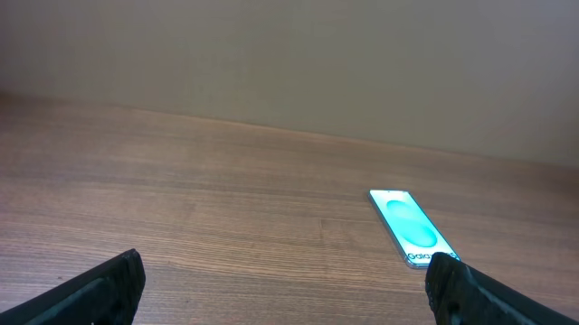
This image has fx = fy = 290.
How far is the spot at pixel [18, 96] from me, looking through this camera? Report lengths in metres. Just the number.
0.566
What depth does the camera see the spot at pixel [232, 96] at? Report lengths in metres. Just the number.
0.588
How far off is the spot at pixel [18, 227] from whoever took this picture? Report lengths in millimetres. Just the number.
299
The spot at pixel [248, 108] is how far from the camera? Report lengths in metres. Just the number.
0.602
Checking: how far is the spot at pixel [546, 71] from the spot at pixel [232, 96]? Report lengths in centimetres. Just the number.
62.5
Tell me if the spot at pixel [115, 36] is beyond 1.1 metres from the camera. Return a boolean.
false
